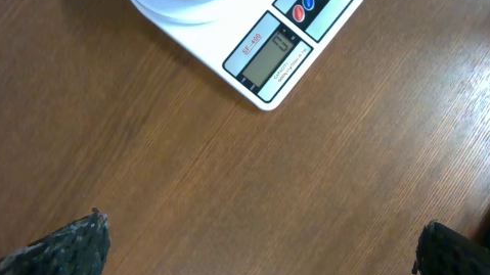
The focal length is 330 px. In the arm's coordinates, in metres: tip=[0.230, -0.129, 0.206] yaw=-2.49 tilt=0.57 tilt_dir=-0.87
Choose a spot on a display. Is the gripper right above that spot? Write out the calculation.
Display: at (278, 47)
Going straight down, the gripper lands at: (275, 184)
Gap right in the image ≈ 0.003 m
Gap up in the image ≈ 0.124 m
Image right, in the arm's axes = (cos(yaw), sin(yaw)) = (cos(-2.49), sin(-2.49)) = (-0.795, -0.606)
Image up, in the arm's axes = (-sin(yaw), cos(yaw)) = (0.606, -0.795)
Move = gap right × image right + gap up × image up = 0.003 × (-0.795, -0.606) + 0.124 × (0.606, -0.795) = (0.073, -0.100) m
New position = tip + move = (0.230, -0.129) + (0.073, -0.100) = (0.303, -0.229) m
Distance to move = √(0.073² + (-0.100)²) = 0.124 m
Lined up (within 0.02 m)? 0.124 ≥ 0.02, so no
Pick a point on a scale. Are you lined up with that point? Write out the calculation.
Scale: at (258, 32)
Going straight down, the gripper lands at: (275, 184)
Gap right in the image ≈ -0.016 m
Gap up in the image ≈ 0.137 m
Image right, in the arm's axes = (cos(yaw), sin(yaw)) = (cos(-2.49), sin(-2.49)) = (-0.795, -0.606)
Image up, in the arm's axes = (-sin(yaw), cos(yaw)) = (0.606, -0.795)
Move = gap right × image right + gap up × image up = -0.016 × (-0.795, -0.606) + 0.137 × (0.606, -0.795) = (0.096, -0.099) m
New position = tip + move = (0.230, -0.129) + (0.096, -0.099) = (0.326, -0.228) m
Distance to move = √(0.096² + (-0.099)²) = 0.138 m
Lined up (within 0.02 m)? 0.138 ≥ 0.02, so no
